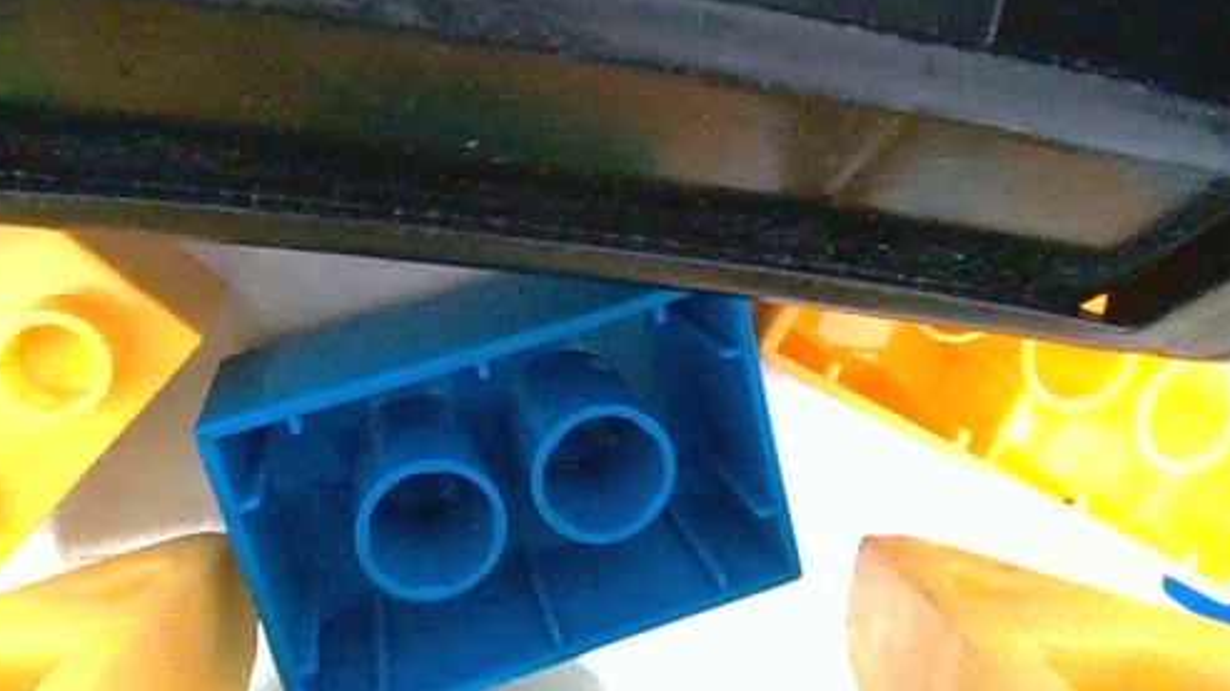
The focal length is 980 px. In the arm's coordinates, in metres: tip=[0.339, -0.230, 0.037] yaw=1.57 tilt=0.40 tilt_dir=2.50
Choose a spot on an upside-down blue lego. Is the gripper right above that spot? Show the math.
Upside-down blue lego: at (497, 527)
Going straight down, the gripper lands at: (552, 588)
Gap right in the image ≈ -0.006 m
Gap up in the image ≈ 0.008 m
Image right, in the arm's axes = (cos(yaw), sin(yaw)) = (cos(1.57), sin(1.57)) = (0.001, 1.000)
Image up, in the arm's axes = (-sin(yaw), cos(yaw)) = (-1.000, 0.001)
Move = gap right · image right + gap up · image up = -0.006 · (0.001, 1.000) + 0.008 · (-1.000, 0.001) = (-0.008, -0.006) m
Target = tip + move = (0.339, -0.230) + (-0.008, -0.006) = (0.331, -0.236) m
Length of the move = √((-0.008)² + (-0.006)²) = 0.010 m
Lined up (within 0.02 m)? 0.010 < 0.02, so yes
